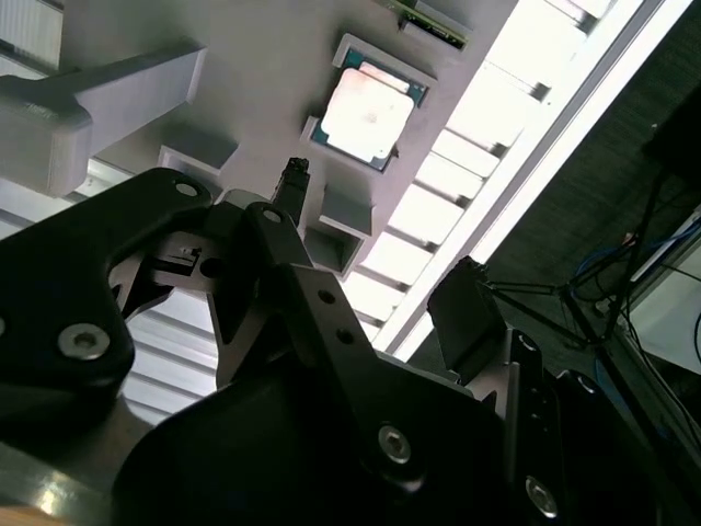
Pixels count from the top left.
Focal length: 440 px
[INFO] depth order pixel <21, 473> vs the cpu at <367, 115> - farther: the cpu at <367, 115>
[INFO] spatial distance the cpu at <367, 115> to pixel <569, 253>: 121.5 centimetres
[INFO] spatial distance pixel <492, 320> to pixel <513, 270>: 127.2 centimetres
[INFO] camera depth of pixel <516, 338>: 11.8 centimetres
[INFO] pixel <492, 320> z-depth: 12.5 centimetres
[INFO] pixel <513, 270> depth: 131.2 centimetres
[INFO] sensor-to-pixel <439, 317> distance: 14.4 centimetres
[INFO] pixel <569, 253> range from camera: 127.4 centimetres
